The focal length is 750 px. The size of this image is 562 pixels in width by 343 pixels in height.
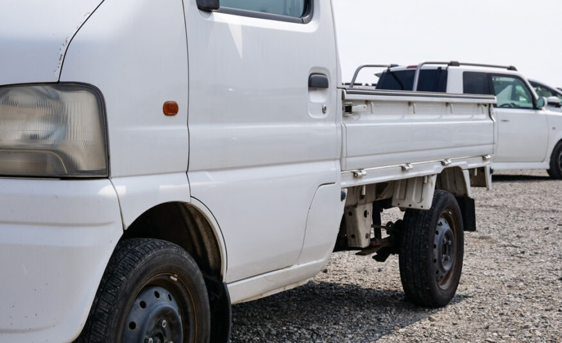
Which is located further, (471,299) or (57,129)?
(471,299)

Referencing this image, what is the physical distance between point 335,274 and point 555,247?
9.11 ft

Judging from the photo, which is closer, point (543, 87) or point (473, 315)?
point (473, 315)

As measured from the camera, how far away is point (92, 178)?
2492mm

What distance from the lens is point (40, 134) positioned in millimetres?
2457

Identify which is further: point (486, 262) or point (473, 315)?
point (486, 262)

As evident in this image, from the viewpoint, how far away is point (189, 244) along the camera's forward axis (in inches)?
125

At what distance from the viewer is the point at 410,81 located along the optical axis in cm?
1205

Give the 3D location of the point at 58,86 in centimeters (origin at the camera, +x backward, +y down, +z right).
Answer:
(-246, -28, -73)

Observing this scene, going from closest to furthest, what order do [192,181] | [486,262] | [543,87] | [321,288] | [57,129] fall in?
1. [57,129]
2. [192,181]
3. [321,288]
4. [486,262]
5. [543,87]

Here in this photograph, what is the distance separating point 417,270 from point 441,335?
1.73ft

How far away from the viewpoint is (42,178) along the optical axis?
245 centimetres

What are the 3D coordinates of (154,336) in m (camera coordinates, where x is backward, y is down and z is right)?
(-2.80, 0.62, -0.47)

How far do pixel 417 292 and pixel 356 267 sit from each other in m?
1.67

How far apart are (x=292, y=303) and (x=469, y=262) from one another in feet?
7.97

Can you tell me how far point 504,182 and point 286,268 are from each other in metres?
11.1

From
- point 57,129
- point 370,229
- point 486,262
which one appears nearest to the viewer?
point 57,129

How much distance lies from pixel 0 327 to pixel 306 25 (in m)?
2.06

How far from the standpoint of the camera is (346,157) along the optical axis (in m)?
4.00

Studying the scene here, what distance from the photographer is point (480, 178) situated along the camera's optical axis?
19.7 feet

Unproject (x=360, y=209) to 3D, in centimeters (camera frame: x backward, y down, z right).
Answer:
(-474, 24, 51)

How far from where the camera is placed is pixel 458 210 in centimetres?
549

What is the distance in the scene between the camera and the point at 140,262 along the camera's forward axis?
8.77 feet
